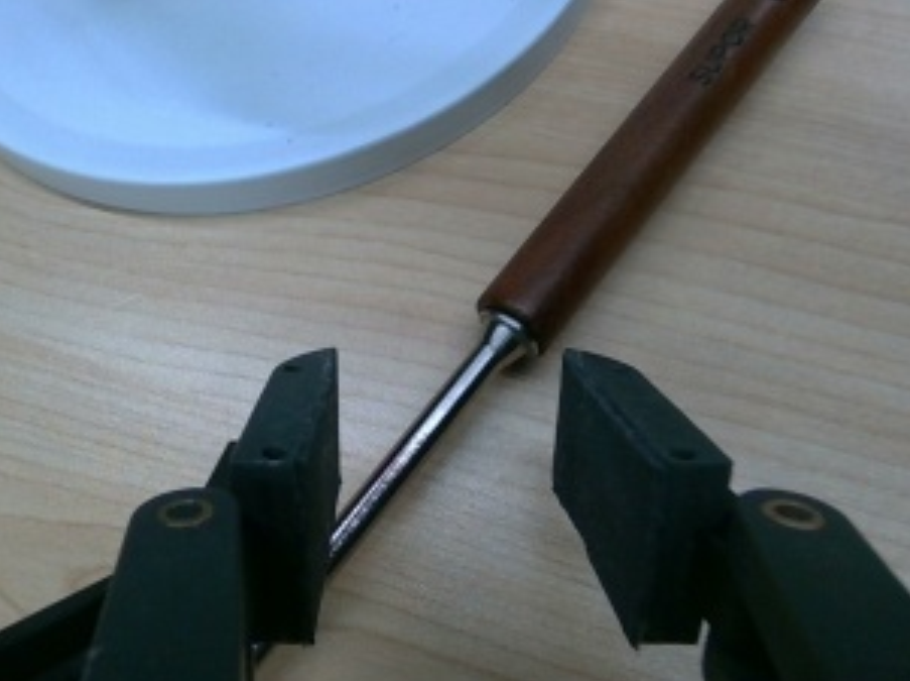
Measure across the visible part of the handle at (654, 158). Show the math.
Actual size ≈ 1.5 cm
Endpoints: (620, 131), (677, 177)
Apparent size = sqrt((677 - 620)^2 + (177 - 131)^2) = 73 px
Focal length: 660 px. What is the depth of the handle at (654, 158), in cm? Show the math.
Distance from the camera = focal length * actual size / apparent size = 660 * 1.5 / 73 = 13.6 cm
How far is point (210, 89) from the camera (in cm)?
16.6
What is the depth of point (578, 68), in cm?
16.6
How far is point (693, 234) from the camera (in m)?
0.146
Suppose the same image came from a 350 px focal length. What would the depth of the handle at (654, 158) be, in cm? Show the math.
Distance from the camera = focal length * actual size / apparent size = 350 * 1.5 / 73 = 7.2 cm
